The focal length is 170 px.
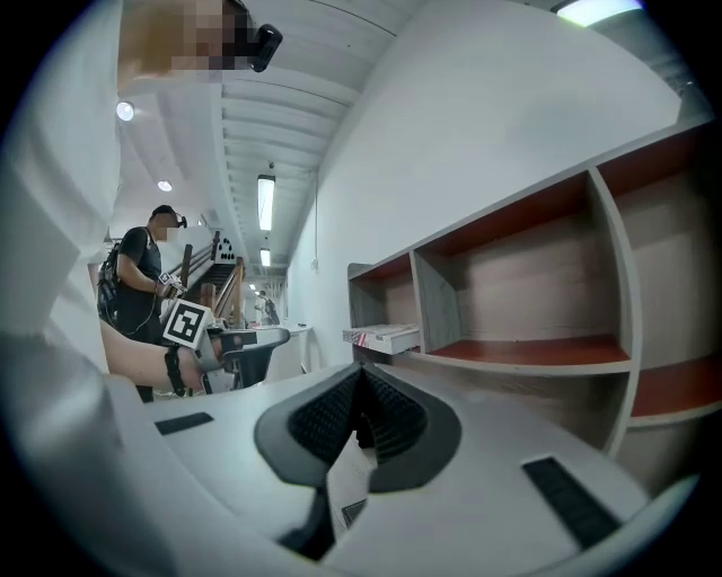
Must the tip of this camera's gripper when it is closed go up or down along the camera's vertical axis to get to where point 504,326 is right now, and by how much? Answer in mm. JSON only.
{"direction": "down", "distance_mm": 29}

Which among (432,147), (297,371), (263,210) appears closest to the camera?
(432,147)

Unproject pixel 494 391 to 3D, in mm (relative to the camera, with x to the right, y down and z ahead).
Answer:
(277, 223, 265)

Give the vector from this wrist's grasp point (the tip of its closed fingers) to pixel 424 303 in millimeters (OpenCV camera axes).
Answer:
(128, -16, 208)

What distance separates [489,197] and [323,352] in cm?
152.7

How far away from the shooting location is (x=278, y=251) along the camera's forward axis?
13.416ft

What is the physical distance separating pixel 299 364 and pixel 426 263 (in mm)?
1428

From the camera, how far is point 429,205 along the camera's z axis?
0.464m

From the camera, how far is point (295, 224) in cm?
329.1

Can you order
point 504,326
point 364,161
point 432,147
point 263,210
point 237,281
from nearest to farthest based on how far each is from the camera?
point 504,326 < point 432,147 < point 364,161 < point 263,210 < point 237,281

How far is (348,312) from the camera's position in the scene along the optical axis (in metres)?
0.968

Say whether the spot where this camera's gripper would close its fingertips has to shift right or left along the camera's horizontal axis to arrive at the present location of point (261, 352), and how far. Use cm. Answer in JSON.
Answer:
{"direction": "left", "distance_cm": 15.0}

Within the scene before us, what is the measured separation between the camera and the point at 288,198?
2.452 m

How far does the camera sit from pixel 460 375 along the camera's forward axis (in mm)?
344

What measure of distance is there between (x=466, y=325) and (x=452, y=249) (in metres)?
0.174

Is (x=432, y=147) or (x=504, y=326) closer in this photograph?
(x=504, y=326)

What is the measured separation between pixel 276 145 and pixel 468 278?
7.372 feet

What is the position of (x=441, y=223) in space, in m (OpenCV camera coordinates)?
(0.220, -0.168, 0.428)

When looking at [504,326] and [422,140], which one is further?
[422,140]

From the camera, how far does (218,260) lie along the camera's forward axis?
3.736 metres

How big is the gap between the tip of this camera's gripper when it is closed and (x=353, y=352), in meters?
0.494

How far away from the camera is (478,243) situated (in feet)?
1.015

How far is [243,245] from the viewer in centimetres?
352.3

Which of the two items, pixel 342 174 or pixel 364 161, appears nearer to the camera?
pixel 364 161

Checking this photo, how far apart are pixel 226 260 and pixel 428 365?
5.177m

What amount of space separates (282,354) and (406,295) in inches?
48.43

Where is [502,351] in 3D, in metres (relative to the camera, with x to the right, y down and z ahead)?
(0.228, 0.108, 0.219)
